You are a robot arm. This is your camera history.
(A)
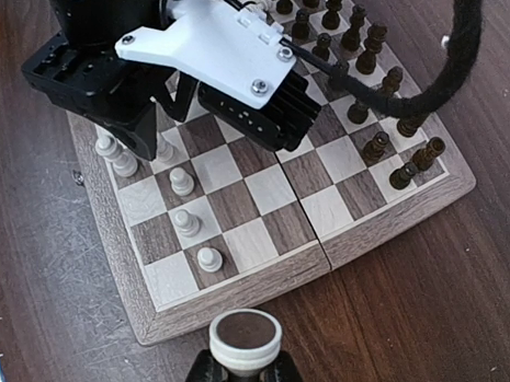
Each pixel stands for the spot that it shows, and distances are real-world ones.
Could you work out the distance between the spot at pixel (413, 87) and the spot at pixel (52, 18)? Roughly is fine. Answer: roughly 39 cm
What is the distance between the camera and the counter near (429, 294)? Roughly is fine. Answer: roughly 27 cm
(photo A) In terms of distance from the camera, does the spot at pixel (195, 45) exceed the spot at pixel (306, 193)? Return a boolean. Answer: false
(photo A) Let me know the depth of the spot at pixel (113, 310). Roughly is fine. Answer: roughly 26 cm
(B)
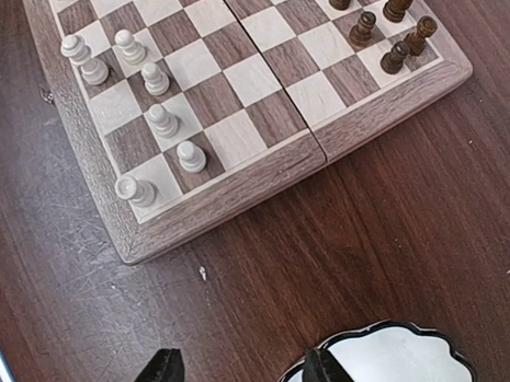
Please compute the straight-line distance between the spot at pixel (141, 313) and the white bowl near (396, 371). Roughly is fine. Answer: roughly 17 cm
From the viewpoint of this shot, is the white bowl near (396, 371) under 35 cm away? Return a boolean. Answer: true
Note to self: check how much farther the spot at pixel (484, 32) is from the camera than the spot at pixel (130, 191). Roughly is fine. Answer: roughly 6 cm
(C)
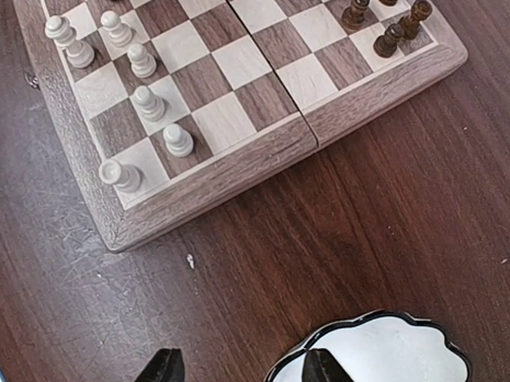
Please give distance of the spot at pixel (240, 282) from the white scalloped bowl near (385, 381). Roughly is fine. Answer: roughly 11 cm
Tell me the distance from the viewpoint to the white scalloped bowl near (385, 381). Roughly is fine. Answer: roughly 20 cm
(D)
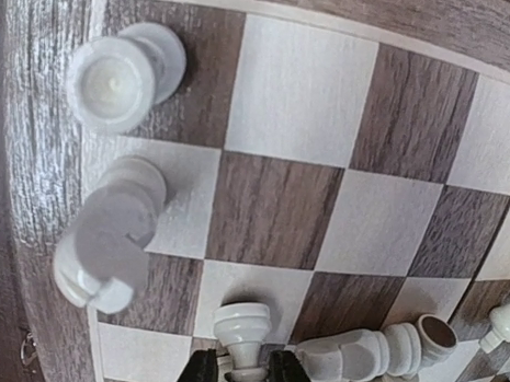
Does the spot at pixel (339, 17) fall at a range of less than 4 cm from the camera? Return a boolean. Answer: false
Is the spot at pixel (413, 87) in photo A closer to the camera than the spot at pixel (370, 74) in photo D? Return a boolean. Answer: false
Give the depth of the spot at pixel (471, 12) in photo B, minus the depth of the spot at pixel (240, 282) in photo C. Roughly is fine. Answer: 4 cm
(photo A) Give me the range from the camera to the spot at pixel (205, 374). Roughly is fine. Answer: roughly 8 cm
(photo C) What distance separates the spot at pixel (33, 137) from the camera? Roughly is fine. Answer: roughly 24 cm
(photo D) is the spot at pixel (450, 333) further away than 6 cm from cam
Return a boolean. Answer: true
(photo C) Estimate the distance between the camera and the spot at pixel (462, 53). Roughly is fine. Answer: roughly 23 cm
